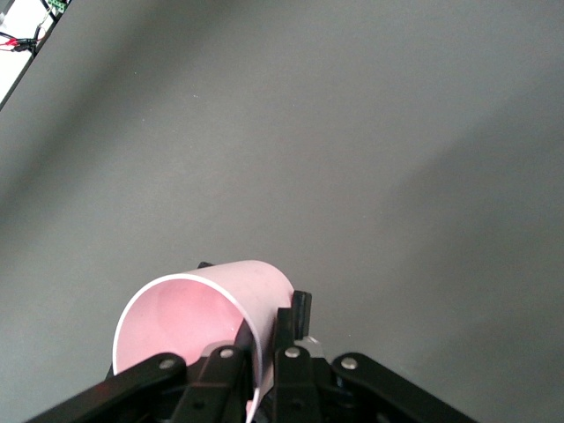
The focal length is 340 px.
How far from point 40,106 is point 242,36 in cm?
37.7

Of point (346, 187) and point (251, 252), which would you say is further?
point (251, 252)

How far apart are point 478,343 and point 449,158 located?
1.036ft

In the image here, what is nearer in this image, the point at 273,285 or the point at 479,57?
the point at 273,285

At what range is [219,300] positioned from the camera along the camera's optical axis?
21.4 centimetres

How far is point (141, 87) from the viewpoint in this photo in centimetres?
55.2

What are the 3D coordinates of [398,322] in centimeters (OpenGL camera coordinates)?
(19.7, -19.0, -58.4)

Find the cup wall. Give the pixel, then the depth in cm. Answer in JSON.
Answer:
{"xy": [256, 291], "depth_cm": 15.2}

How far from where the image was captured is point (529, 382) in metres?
0.567

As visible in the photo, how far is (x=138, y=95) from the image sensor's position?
55.6cm

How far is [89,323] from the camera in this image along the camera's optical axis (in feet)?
2.266

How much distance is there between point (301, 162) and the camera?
545mm

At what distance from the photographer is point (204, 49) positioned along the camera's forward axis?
1.713 feet

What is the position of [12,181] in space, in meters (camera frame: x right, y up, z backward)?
(-0.509, 0.059, -0.633)

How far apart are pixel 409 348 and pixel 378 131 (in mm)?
375

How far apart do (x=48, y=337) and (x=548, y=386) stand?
0.953 metres

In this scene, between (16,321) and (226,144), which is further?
(16,321)

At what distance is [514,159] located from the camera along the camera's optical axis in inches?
19.50
